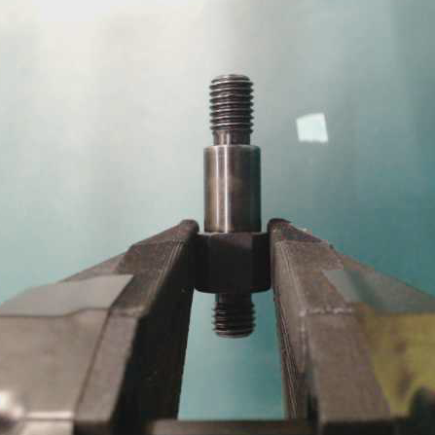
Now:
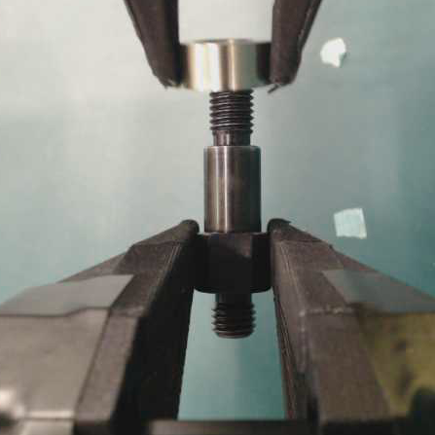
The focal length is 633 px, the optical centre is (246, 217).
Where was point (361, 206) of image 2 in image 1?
[323, 113]
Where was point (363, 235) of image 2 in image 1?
[325, 139]
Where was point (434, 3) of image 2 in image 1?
out of view
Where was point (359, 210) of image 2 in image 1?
[321, 117]
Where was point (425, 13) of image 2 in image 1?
out of view
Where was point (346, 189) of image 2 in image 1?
[309, 97]
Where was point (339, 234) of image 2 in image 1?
[302, 139]
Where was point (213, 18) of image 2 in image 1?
out of view
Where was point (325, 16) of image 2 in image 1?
out of view
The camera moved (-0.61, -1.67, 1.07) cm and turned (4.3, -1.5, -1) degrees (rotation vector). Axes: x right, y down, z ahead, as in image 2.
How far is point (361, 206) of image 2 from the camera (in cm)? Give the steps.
Match in image 1: (323, 113)
Lens distortion: small
With the camera's turn undone = (323, 113) rotated by (-4.3, 1.5, 1) degrees = (340, 162)
Parallax in y = 162 − 206 = -44 px
Pixels from centre = 162 − 217 = -55 px
Depth = (focal length × move down − pixels from centre × move ahead) ÷ parallax = (633 × (-1.67) − (-55) × 1.07) ÷ (-44) = (-1057.11 − (-58.85)) ÷ (-44) = -998.26 ÷ (-44) = 22.7 cm
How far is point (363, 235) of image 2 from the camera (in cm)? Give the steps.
Match in image 1: (325, 139)
Lens distortion: small
With the camera's turn undone = (325, 139) rotated by (-4.3, 1.5, 1) degrees = (342, 188)
Parallax in y = 188 − 235 = -47 px
Pixels from centre = 188 − 217 = -29 px
Depth = (focal length × move down − pixels from centre × move ahead) ÷ parallax = (633 × (-1.67) − (-29) × 1.07) ÷ (-47) = (-1057.11 − (-31.03)) ÷ (-47) = -1026.08 ÷ (-47) = 21.8 cm
